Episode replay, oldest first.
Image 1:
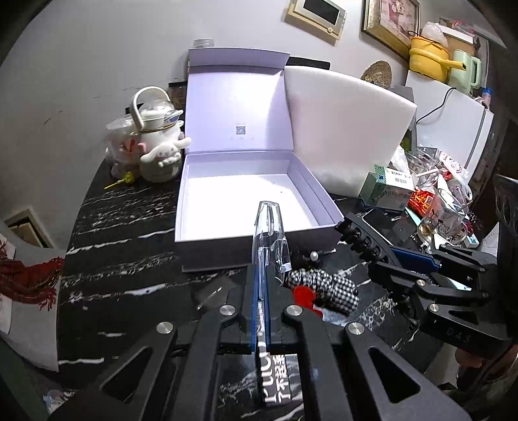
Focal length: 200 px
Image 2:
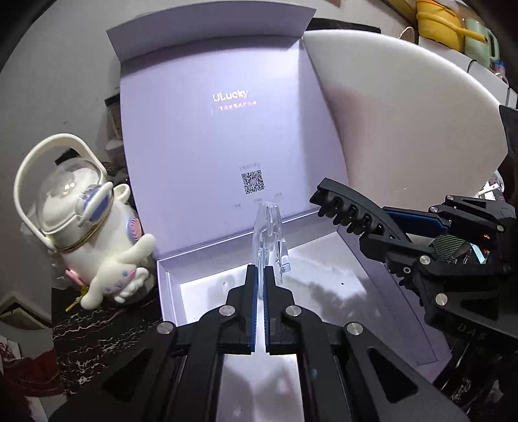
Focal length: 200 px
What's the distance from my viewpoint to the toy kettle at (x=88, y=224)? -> 105 mm
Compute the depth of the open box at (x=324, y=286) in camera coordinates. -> 206 mm
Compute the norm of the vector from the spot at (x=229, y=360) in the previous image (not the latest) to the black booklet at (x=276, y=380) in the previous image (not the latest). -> 54 mm
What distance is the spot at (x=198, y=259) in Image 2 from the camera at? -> 189 mm
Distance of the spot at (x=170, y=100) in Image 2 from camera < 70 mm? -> no
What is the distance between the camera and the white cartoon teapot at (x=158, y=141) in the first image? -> 313 mm
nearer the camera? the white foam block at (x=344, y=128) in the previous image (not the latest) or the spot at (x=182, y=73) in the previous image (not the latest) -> the white foam block at (x=344, y=128) in the previous image (not the latest)
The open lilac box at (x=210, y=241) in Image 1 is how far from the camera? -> 215 mm
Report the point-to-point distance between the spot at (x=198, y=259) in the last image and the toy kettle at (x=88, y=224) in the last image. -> 112 mm
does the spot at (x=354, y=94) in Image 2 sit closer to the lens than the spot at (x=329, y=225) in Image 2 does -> yes
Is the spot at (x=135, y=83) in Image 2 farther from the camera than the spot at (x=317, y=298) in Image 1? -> no
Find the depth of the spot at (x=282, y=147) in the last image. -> 185 mm
